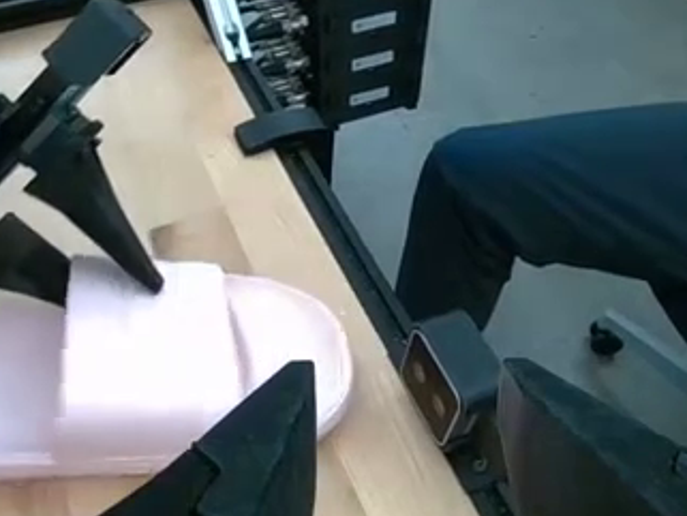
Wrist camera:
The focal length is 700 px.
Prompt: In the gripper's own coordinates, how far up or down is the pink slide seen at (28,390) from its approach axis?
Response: down 4.0 in

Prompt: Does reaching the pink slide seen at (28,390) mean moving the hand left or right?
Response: left

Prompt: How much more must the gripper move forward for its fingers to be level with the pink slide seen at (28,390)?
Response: 6.7 in

